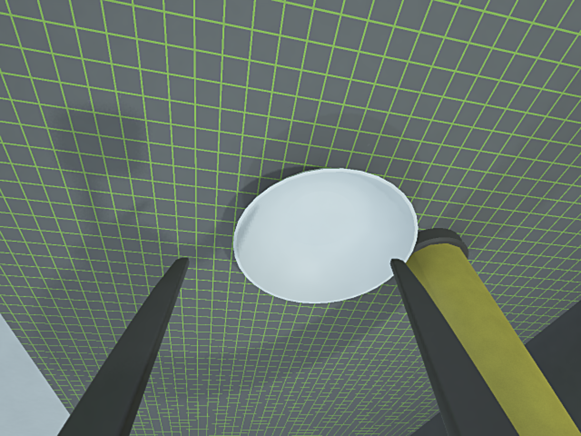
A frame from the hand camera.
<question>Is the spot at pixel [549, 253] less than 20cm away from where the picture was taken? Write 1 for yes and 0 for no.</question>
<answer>0</answer>
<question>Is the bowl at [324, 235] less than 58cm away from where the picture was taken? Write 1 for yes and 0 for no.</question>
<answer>1</answer>
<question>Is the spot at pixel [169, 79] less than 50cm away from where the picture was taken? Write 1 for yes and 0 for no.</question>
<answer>1</answer>
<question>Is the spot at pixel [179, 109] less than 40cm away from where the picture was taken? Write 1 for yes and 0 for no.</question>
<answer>1</answer>
